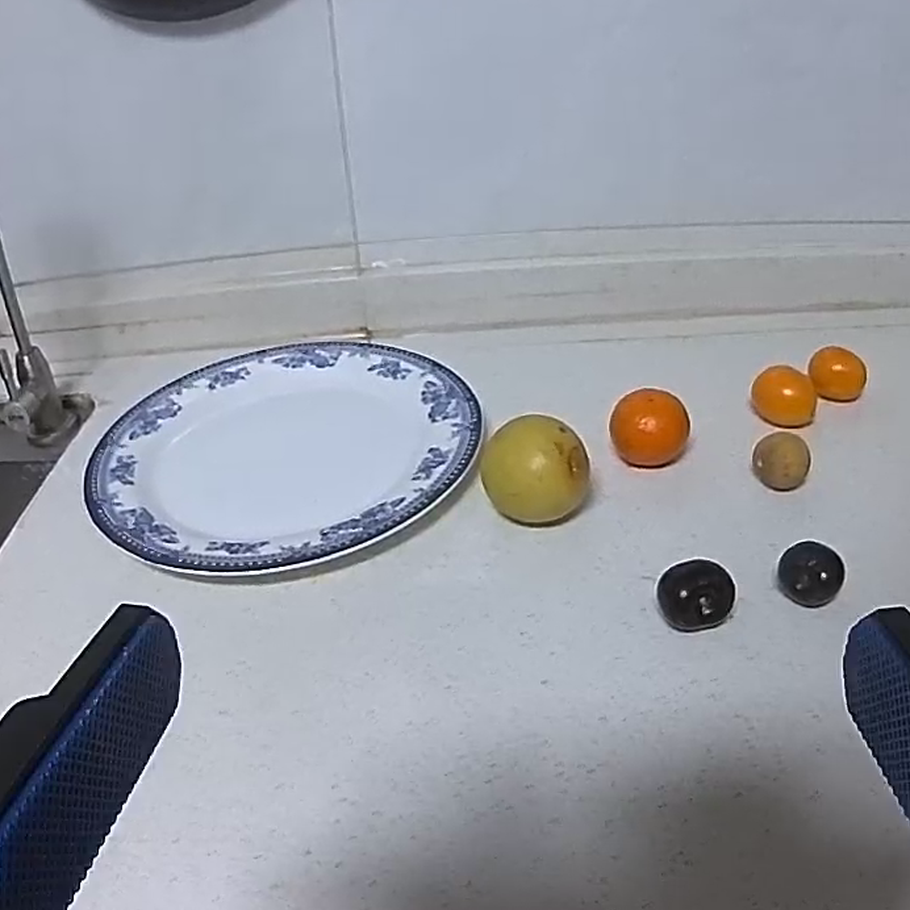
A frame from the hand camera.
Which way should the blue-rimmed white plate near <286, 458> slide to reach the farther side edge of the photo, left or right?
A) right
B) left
A
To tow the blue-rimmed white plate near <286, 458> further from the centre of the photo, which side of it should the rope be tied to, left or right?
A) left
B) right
A
